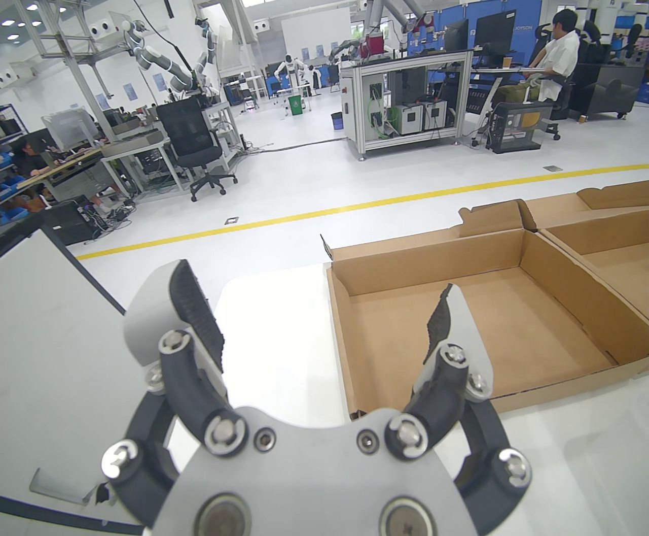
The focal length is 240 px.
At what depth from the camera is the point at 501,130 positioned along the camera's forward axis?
97.52 inches

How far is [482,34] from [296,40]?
14.440 feet

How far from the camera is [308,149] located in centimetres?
360.0

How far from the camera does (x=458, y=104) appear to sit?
2763 mm

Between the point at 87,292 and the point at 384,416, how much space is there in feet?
2.051

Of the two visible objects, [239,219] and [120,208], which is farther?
[120,208]

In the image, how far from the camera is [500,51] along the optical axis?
212.8 centimetres

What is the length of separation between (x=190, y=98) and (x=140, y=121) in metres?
1.358

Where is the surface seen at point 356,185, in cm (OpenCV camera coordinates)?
(41.4, -88.0, 247.3)

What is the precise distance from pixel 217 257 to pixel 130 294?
2.279ft

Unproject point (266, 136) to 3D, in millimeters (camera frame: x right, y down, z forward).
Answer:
(-919, -2500, 4456)

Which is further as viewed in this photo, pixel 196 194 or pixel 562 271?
pixel 196 194

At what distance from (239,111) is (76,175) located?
4.121 m

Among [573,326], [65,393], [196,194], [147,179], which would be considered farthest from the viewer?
[147,179]

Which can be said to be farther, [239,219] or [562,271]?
[239,219]

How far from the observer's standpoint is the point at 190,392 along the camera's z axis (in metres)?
0.071

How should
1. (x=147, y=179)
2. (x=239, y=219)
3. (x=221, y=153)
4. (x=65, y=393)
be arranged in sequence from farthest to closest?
1. (x=147, y=179)
2. (x=221, y=153)
3. (x=239, y=219)
4. (x=65, y=393)

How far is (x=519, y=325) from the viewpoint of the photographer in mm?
311

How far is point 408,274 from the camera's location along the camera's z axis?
39.4cm

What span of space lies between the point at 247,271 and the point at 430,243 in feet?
4.981

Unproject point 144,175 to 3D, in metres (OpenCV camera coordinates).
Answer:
(-2.694, -1.490, 3.674)

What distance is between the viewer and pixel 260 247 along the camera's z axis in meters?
1.934

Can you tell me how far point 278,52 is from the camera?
5395 mm
